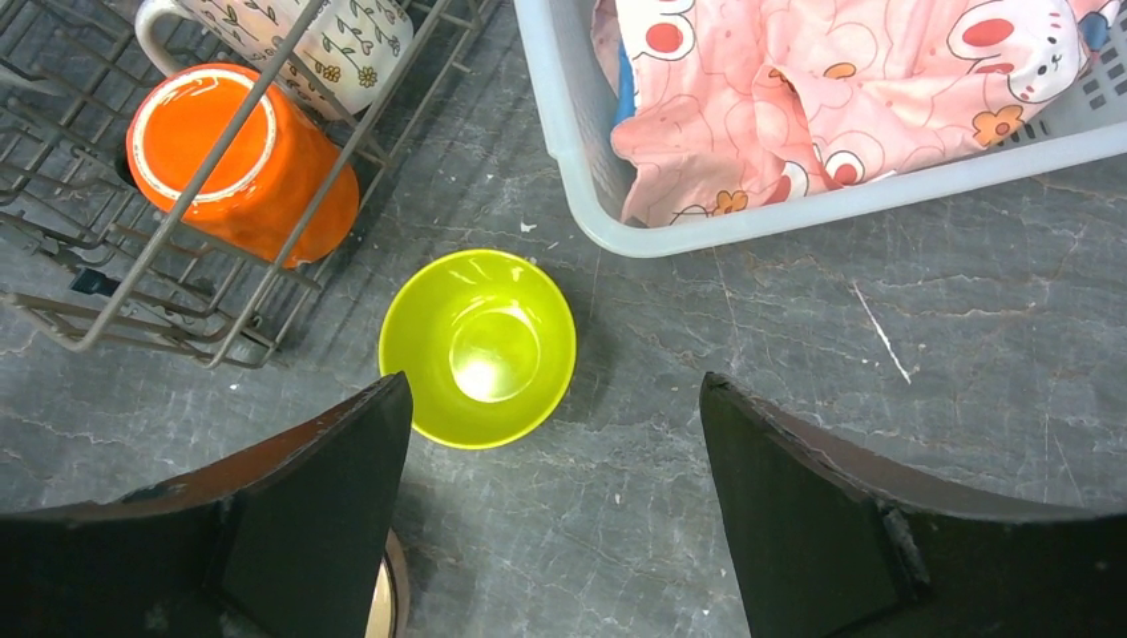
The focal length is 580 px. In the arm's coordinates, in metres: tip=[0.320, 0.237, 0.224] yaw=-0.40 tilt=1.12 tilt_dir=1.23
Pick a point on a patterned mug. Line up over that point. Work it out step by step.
Patterned mug: at (354, 43)
Where the gripper would land: (598, 424)
Gap right in the image ≈ -0.129 m
Gap up in the image ≈ 0.206 m
Image right, in the arm's axes = (cos(yaw), sin(yaw)) = (cos(-0.40), sin(-0.40)) = (0.921, -0.389)
Image up, in the arm's axes = (-sin(yaw), cos(yaw)) = (0.389, 0.921)
Move = gap right · image right + gap up · image up = -0.129 · (0.921, -0.389) + 0.206 · (0.389, 0.921) = (-0.039, 0.240) m
Target = tip + move = (0.320, 0.237) + (-0.039, 0.240) = (0.281, 0.477) m
Distance to move = √((-0.039)² + 0.240²) = 0.243 m
Lined up to begin with (within 0.02 m)? 0.243 ≥ 0.02, so no
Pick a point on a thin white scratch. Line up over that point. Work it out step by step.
Thin white scratch: at (881, 335)
Where the gripper would land: (598, 424)
Gap right in the image ≈ 0.172 m
Gap up in the image ≈ 0.052 m
Image right, in the arm's axes = (cos(yaw), sin(yaw)) = (cos(-0.40), sin(-0.40)) = (0.921, -0.389)
Image up, in the arm's axes = (-sin(yaw), cos(yaw)) = (0.389, 0.921)
Move = gap right · image right + gap up · image up = 0.172 · (0.921, -0.389) + 0.052 · (0.389, 0.921) = (0.179, -0.019) m
Target = tip + move = (0.320, 0.237) + (0.179, -0.019) = (0.499, 0.218) m
Distance to move = √(0.179² + (-0.019)²) = 0.180 m
Lined up to begin with (within 0.02 m)? 0.180 ≥ 0.02, so no
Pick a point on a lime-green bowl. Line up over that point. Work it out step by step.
Lime-green bowl: at (479, 324)
Where the gripper would land: (598, 424)
Gap right in the image ≈ -0.075 m
Gap up in the image ≈ 0.062 m
Image right, in the arm's axes = (cos(yaw), sin(yaw)) = (cos(-0.40), sin(-0.40)) = (0.921, -0.389)
Image up, in the arm's axes = (-sin(yaw), cos(yaw)) = (0.389, 0.921)
Move = gap right · image right + gap up · image up = -0.075 · (0.921, -0.389) + 0.062 · (0.389, 0.921) = (-0.045, 0.086) m
Target = tip + move = (0.320, 0.237) + (-0.045, 0.086) = (0.275, 0.323) m
Distance to move = √((-0.045)² + 0.086²) = 0.097 m
Lined up to begin with (within 0.02 m)? 0.097 ≥ 0.02, so no
